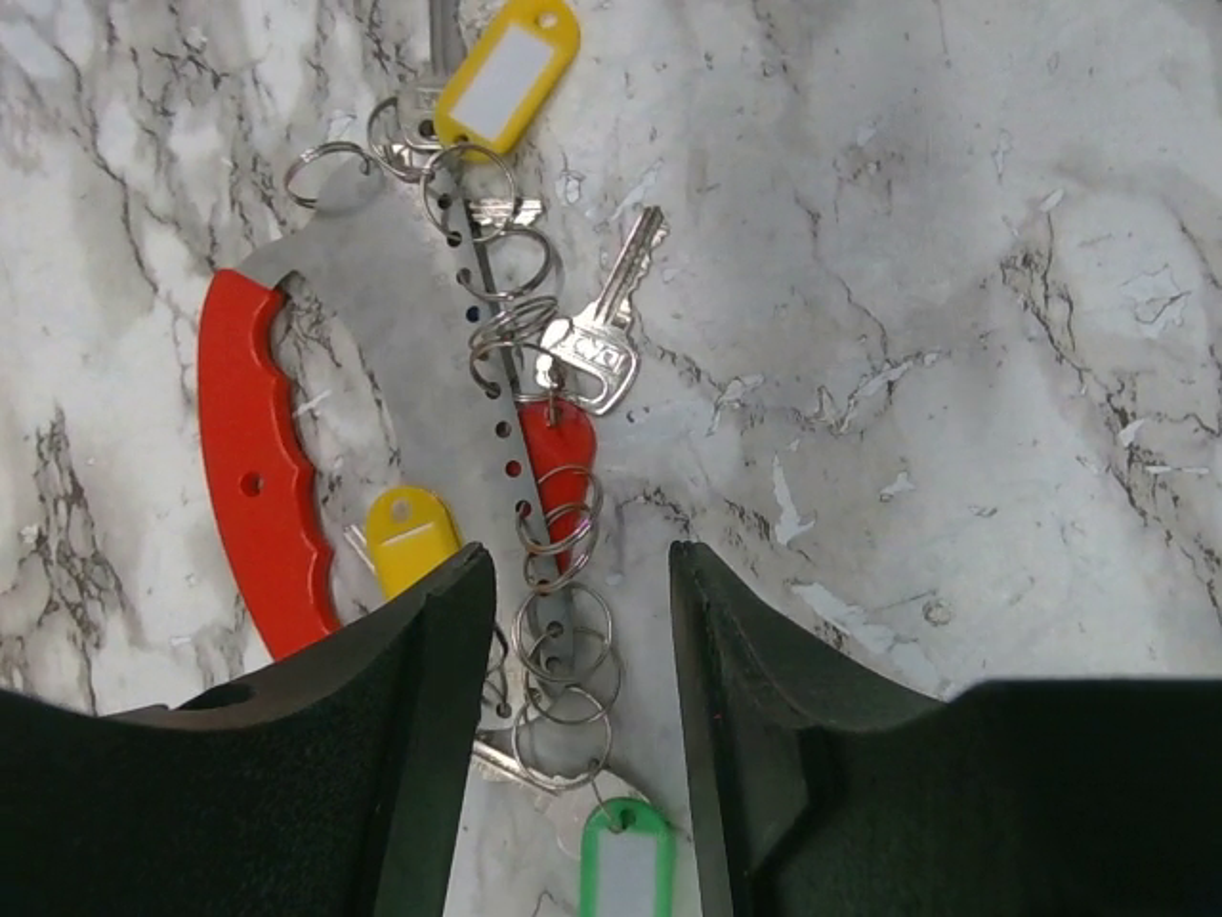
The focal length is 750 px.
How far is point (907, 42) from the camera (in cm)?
17.6
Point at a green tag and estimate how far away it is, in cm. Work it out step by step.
Pixel: (625, 860)
Edges: (581, 856), (674, 856)
Span in pixels = 674 − 581 = 93 px
Real span ≈ 2.3 cm
Depth = focal length × real span / span in pixels = 750 × 2.3 / 93 = 18.5 cm
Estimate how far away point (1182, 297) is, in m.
0.162
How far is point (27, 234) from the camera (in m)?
0.221
